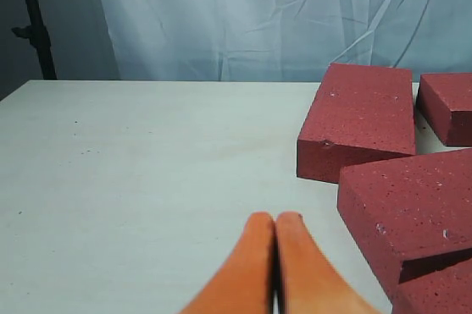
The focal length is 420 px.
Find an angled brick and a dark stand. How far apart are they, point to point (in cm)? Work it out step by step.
Angled brick: at (361, 114), depth ~ 48.5 cm
Dark stand: at (39, 35), depth ~ 71.9 cm
Offset in the image plane ~ 52.0 cm
Depth offset = 71.9 - 48.5 = 23.4 cm
Distance = sqrt(offset in the image plane**2 + depth offset**2) = sqrt(52.0**2 + 23.4**2) = 57.0 cm
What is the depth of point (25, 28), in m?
0.716
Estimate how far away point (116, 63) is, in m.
0.736
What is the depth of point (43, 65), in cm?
74.2
